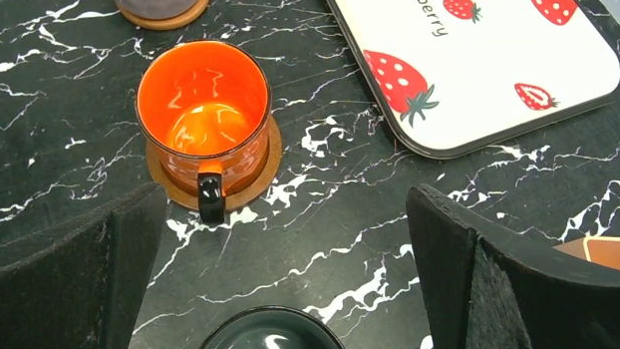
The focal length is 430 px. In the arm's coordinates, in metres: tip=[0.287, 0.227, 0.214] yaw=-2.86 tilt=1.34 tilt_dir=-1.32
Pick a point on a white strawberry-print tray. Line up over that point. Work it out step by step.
White strawberry-print tray: at (489, 62)
Spot straight below the gripper: (267, 283)
Offset right in the image ~ 0.216 m
Offset up in the image ~ 0.210 m
Image right, in the arm's axes = (cos(yaw), sin(yaw)) = (cos(-2.86), sin(-2.86)) = (-0.961, -0.278)
Image up, in the arm's axes = (-sin(yaw), cos(yaw)) = (0.278, -0.961)
Move = offset right * image right + offset up * image up = 0.216 * (-0.961, -0.278) + 0.210 * (0.278, -0.961) = (-0.149, -0.262) m
Goal = tip + move = (0.287, 0.227) + (-0.149, -0.262) = (0.138, -0.035) m
Length of the move = sqrt((-0.149)**2 + (-0.262)**2) = 0.301 m
Lined up already (within 0.02 m)? 0.301 >= 0.02, so no
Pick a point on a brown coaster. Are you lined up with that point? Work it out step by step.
Brown coaster: at (160, 25)
Spot straight below the gripper: (267, 283)
Offset right in the image ~ -0.105 m
Offset up in the image ~ 0.227 m
Image right, in the arm's axes = (cos(yaw), sin(yaw)) = (cos(-2.86), sin(-2.86)) = (-0.961, -0.278)
Image up, in the arm's axes = (-sin(yaw), cos(yaw)) = (0.278, -0.961)
Move = offset right * image right + offset up * image up = -0.105 * (-0.961, -0.278) + 0.227 * (0.278, -0.961) = (0.164, -0.189) m
Goal = tip + move = (0.287, 0.227) + (0.164, -0.189) = (0.451, 0.038) m
Length of the move = sqrt(0.164**2 + (-0.189)**2) = 0.250 m
Lined up (within 0.02 m)? 0.250 >= 0.02, so no
